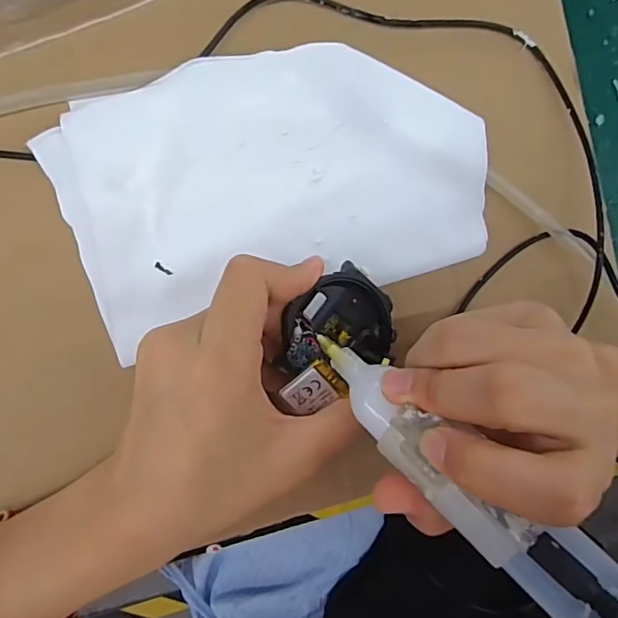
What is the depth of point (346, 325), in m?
0.204
